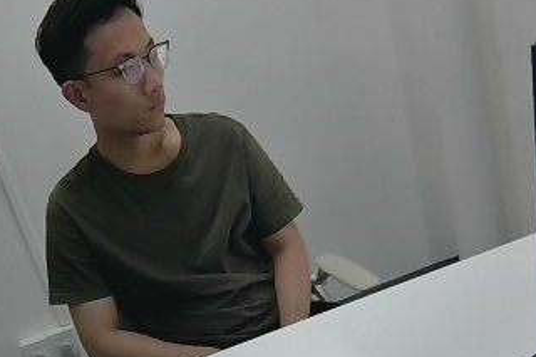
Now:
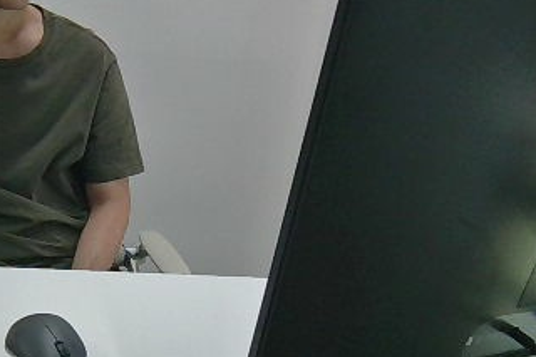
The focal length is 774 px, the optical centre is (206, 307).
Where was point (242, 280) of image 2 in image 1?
[441, 272]
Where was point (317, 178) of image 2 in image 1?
out of view
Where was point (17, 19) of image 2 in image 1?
[158, 134]
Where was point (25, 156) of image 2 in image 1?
[207, 241]
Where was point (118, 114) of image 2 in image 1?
[265, 173]
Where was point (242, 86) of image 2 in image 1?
[335, 87]
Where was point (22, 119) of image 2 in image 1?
[193, 212]
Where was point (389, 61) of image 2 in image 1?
out of view
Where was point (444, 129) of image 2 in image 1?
out of view
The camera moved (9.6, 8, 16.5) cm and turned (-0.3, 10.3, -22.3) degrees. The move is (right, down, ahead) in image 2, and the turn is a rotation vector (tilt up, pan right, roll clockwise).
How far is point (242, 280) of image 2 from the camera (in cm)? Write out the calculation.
Same point in image 1: (441, 272)
Lens distortion: small
Without the rotation = (441, 272) rotated by (0.3, -10.3, 22.3) degrees = (295, 332)
Parallax in x = 295 − 242 = 53 px
Pixels from centre = 295 − 206 = 89 px
Depth = (focal length × move right − pixels from centre × move ahead) ÷ parallax = (774 × 9.6 − 89 × 16.5) ÷ 53 = (7430.4 − 1468.5) ÷ 53 = 5961.9 ÷ 53 = 112.5 cm
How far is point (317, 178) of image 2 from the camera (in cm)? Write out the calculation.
Same point in image 1: out of view, so can't triangulate
Estimated depth ≈ 42.8 cm
